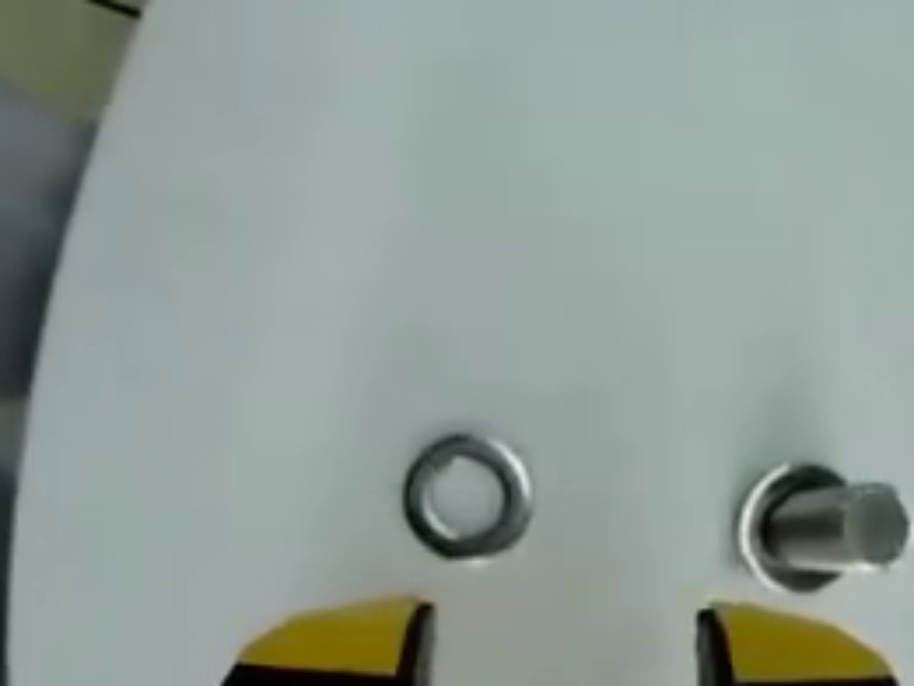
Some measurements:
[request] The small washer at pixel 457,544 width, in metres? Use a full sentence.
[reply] A gripper closing on the small washer at pixel 457,544 needs an opening of about 0.035 metres.
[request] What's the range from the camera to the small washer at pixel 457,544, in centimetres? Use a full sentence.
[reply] In this image, the depth of the small washer at pixel 457,544 is roughly 19.5 centimetres.
